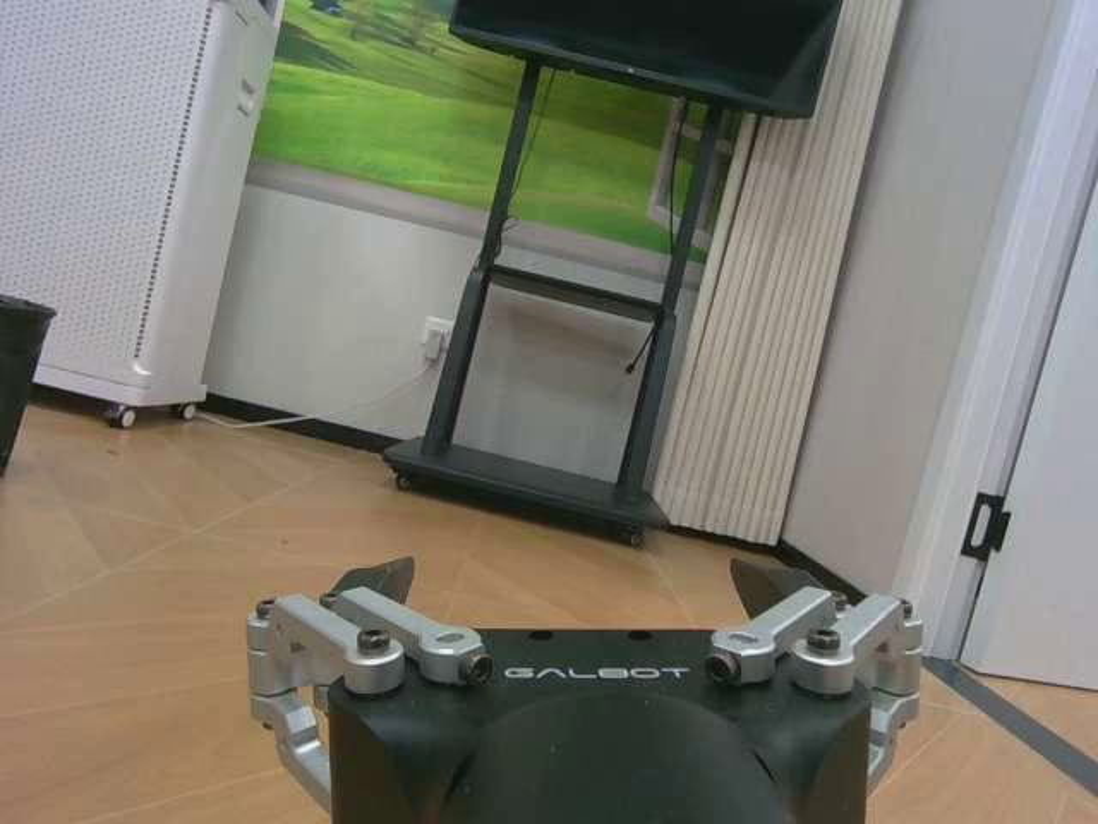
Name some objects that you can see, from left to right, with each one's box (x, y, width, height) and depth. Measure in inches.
- white air purifier: [0, 0, 283, 427], 58.1 in
- black tv stand: [384, 60, 340, 486], 65.0 in
- white power plug: [420, 316, 33, 48], 77.7 in
- black television: [451, 0, 391, 117], 67.1 in
- beige folding curtain: [654, 0, 248, 544], 74.0 in
- white door: [961, 196, 137, 494], 49.7 in

